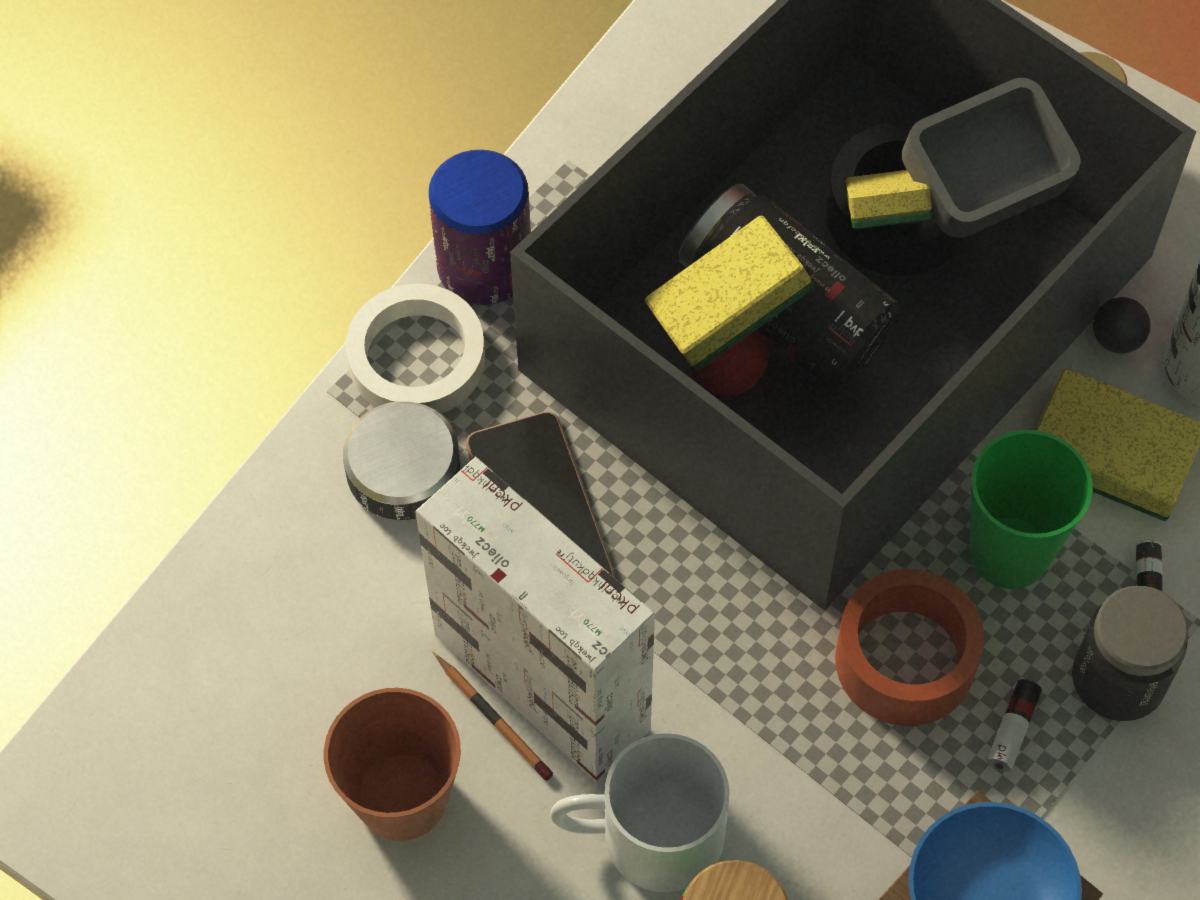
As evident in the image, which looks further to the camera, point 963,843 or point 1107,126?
point 1107,126

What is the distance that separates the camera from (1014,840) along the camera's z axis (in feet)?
5.489

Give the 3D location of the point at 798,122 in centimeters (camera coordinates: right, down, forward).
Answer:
(15.8, -26.1, 202.8)

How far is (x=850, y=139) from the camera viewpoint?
196.2 cm

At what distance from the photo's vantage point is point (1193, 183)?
2.005m

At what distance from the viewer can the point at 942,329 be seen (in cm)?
193.9

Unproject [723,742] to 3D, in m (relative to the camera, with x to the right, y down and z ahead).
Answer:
(0.087, 0.206, 1.791)

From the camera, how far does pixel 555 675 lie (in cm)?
166.8

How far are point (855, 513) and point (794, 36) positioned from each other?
0.414 meters

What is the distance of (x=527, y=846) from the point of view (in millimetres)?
1757

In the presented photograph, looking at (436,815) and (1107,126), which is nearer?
(436,815)

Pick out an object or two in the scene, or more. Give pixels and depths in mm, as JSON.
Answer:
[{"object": "jar", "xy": [1130, 653], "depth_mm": 1716}]

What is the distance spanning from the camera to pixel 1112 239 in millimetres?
1823

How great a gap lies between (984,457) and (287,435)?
52.0cm

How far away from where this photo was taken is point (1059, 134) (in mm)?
1849

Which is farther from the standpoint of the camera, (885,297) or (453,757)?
(885,297)

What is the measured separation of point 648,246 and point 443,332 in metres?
0.172

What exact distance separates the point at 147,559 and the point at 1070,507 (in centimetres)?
108.7
